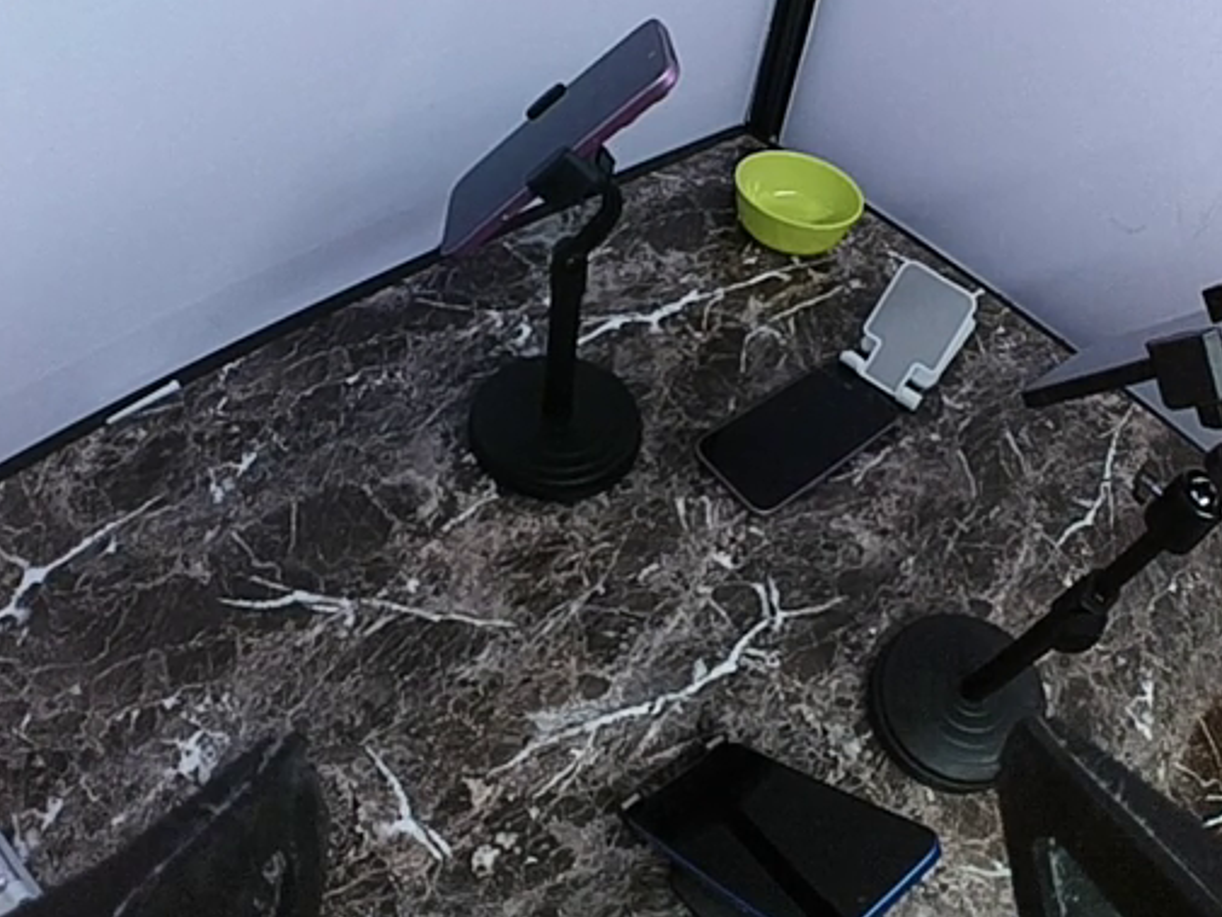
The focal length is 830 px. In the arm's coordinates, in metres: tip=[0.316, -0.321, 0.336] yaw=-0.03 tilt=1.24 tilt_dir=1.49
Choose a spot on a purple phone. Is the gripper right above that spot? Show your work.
Purple phone: at (632, 76)
Spot straight below the gripper: below the image
Offset right in the image ~ -0.001 m
Offset up in the image ~ 0.316 m
Image right, in the arm's axes = (cos(yaw), sin(yaw)) = (cos(-0.03), sin(-0.03)) = (1.000, -0.030)
Image up, in the arm's axes = (-sin(yaw), cos(yaw)) = (0.030, 1.000)
Move = offset right * image right + offset up * image up = -0.001 * (1.000, -0.030) + 0.316 * (0.030, 1.000) = (0.008, 0.316) m
New position = tip + move = (0.316, -0.321) + (0.008, 0.316) = (0.324, -0.005) m
Length of the move = sqrt(0.008**2 + 0.316**2) = 0.316 m
Lined up (within 0.02 m)? 0.316 >= 0.02, so no
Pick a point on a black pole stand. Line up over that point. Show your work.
Black pole stand: at (552, 419)
Spot straight below the gripper: below the image
Offset right in the image ~ -0.022 m
Offset up in the image ~ 0.317 m
Image right, in the arm's axes = (cos(yaw), sin(yaw)) = (cos(-0.03), sin(-0.03)) = (1.000, -0.030)
Image up, in the arm's axes = (-sin(yaw), cos(yaw)) = (0.030, 1.000)
Move = offset right * image right + offset up * image up = -0.022 * (1.000, -0.030) + 0.317 * (0.030, 1.000) = (-0.012, 0.318) m
New position = tip + move = (0.316, -0.321) + (-0.012, 0.318) = (0.304, -0.003) m
Length of the move = sqrt((-0.012)**2 + 0.318**2) = 0.318 m
Lined up to begin with (within 0.02 m)? 0.318 >= 0.02, so no
